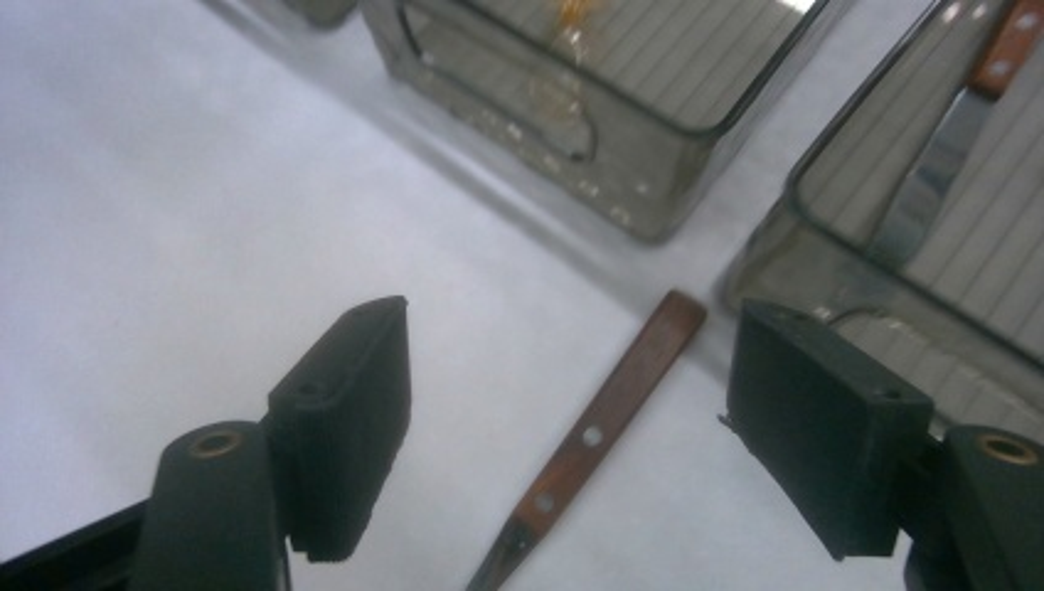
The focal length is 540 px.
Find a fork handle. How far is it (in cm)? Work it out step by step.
Location: (616, 407)
Edge pixels: (527, 529), (691, 298)
Size in pixels = sqrt((691 - 527)^2 + (529 - 298)^2) = 283 px
Actual size ≈ 9.6 cm
Depth = focal length * actual size / size in pixels = 540 * 9.6 / 283 = 18.3 cm
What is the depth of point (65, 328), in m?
0.216
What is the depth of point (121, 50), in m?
0.257
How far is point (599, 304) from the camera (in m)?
0.203
